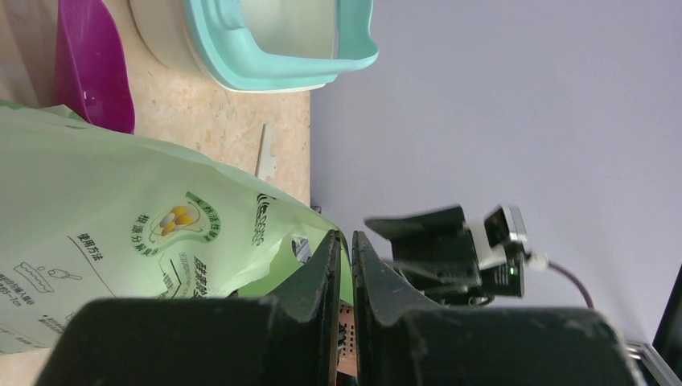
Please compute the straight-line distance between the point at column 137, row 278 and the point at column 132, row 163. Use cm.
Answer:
6.0 centimetres or so.
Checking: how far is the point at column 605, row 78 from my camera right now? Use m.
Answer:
Looks like 0.762 metres.
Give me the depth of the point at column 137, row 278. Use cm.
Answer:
It's roughly 18.0 centimetres from the lens.
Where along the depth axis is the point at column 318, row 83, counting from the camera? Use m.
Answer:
It's roughly 0.601 metres from the lens.
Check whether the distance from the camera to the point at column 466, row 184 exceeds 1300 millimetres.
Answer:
No
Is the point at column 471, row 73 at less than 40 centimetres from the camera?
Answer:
No
